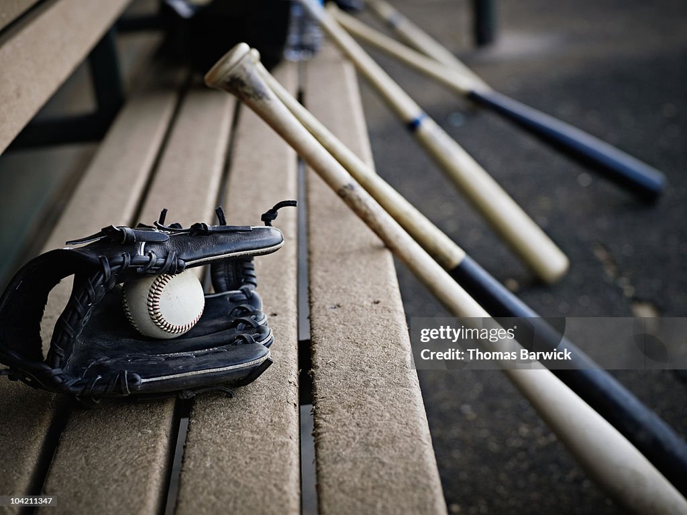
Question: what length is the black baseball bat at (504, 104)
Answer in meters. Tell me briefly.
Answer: The length of the black baseball bat at (504, 104) is about 0.66 m.

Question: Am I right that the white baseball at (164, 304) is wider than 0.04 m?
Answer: Yep.

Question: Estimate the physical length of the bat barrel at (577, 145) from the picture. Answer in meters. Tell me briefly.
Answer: Judging from the image, the bat barrel at (577, 145) is about 0.36 m long.

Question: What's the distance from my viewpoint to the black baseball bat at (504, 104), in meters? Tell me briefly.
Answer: The z-distance from the camera to the black baseball bat at (504, 104) is 1.77 m.

